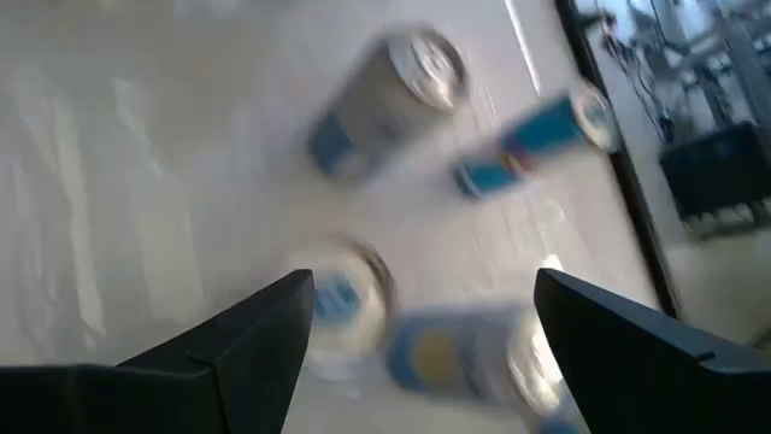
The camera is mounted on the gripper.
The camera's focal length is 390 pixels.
Question: With columns numbered from the right edge, is the column shift that would bring the blue can at pixel (574, 119) to the centre negative or positive?
Answer: positive

Question: Scanning the image like a line of Arabic text, which would you come to first, the silver can at pixel (405, 92) or the blue can at pixel (574, 119)?
Answer: the blue can

